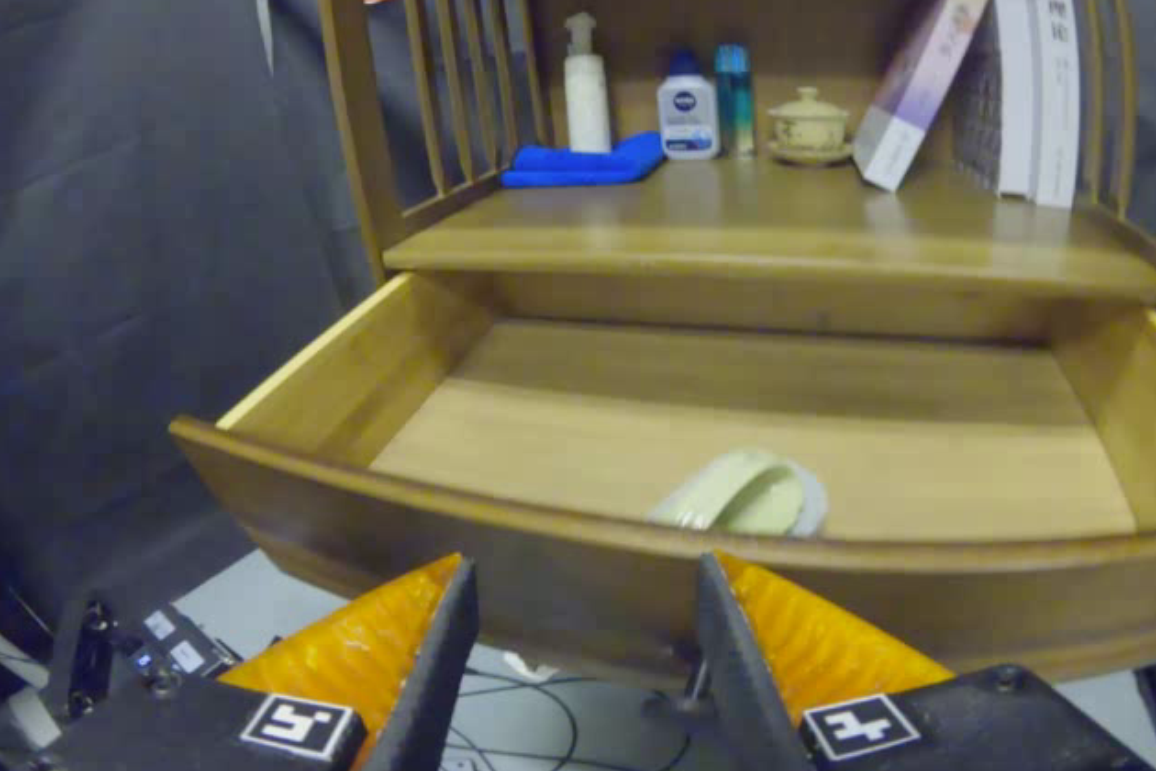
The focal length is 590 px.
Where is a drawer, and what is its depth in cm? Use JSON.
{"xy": [1067, 516], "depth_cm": 24.0}
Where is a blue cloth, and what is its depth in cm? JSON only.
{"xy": [545, 167], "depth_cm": 53.6}
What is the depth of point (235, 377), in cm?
106.7
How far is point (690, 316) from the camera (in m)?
0.477
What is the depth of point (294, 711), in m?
0.061
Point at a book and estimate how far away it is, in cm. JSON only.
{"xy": [912, 89], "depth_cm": 38.0}
